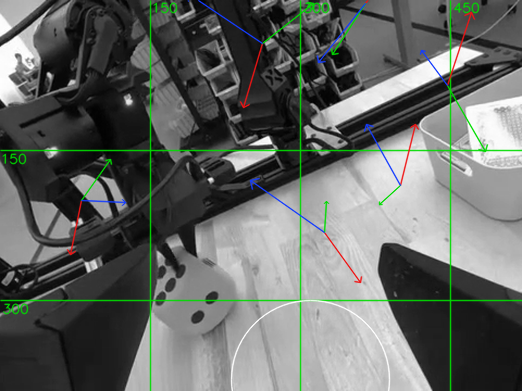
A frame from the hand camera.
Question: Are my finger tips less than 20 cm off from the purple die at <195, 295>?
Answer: no

